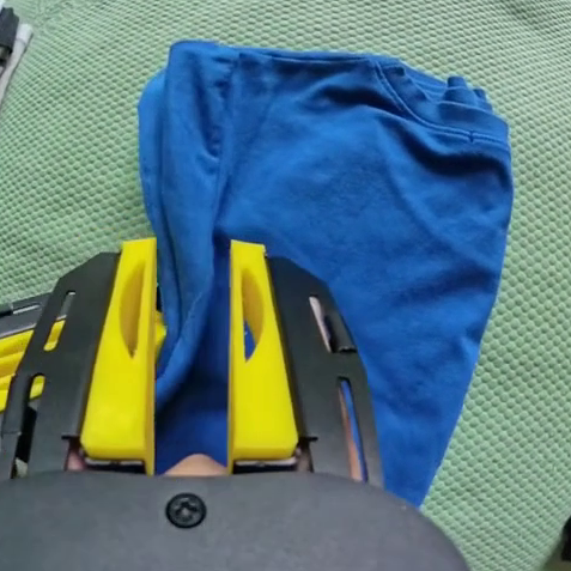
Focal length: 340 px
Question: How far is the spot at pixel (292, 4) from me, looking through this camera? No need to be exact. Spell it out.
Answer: one hundred ninety-one millimetres

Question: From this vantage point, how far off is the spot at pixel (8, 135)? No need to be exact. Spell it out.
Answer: one hundred ninety-three millimetres

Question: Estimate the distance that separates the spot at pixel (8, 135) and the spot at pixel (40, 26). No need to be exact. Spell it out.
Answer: one hundred thirty-three millimetres

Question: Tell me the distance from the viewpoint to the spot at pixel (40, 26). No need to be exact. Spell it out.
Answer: two hundred four millimetres

